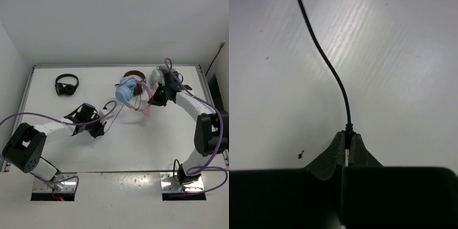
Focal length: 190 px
Is the point at column 297, row 83 more than 0.4 meters from where the picture was taken?
Options: No | Yes
Answer: No
What distance is the point at column 403, row 27 from the camera at?
Options: 0.170 meters | 0.086 meters | 0.337 meters | 0.043 meters
Answer: 0.170 meters
What's the 3D distance the point at column 246, row 100 to the point at column 403, row 27?
Options: 0.157 meters | 0.093 meters | 0.055 meters
Answer: 0.157 meters
I need the actual distance from the point at column 352, row 69 to the point at column 297, row 83, not the on-screen one.
Options: 0.051 meters | 0.090 meters
Answer: 0.051 meters
Let me check the distance from the point at column 350, row 118 to the point at column 379, row 30.
Options: 0.175 meters | 0.085 meters
Answer: 0.085 meters
